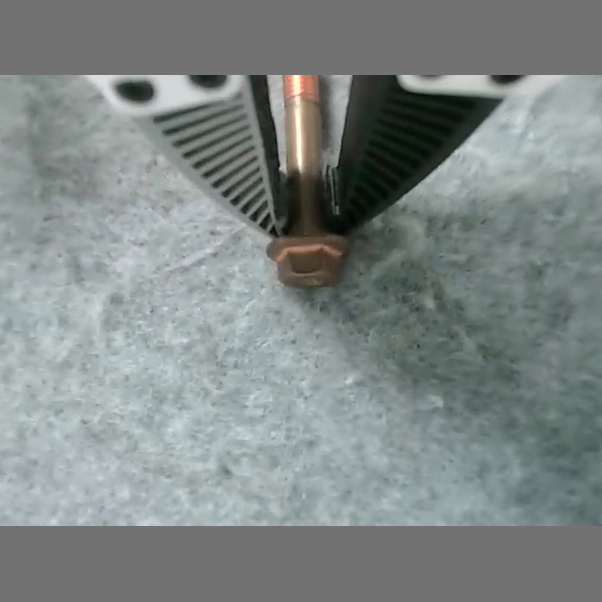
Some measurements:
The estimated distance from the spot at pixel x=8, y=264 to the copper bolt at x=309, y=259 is eight centimetres.
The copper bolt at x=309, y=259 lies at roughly eleven centimetres from the camera.
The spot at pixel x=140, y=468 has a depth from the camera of twelve centimetres.
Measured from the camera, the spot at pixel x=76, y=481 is twelve centimetres away.
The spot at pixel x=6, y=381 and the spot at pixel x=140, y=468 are four centimetres apart.
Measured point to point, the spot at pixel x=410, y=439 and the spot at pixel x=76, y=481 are eight centimetres apart.
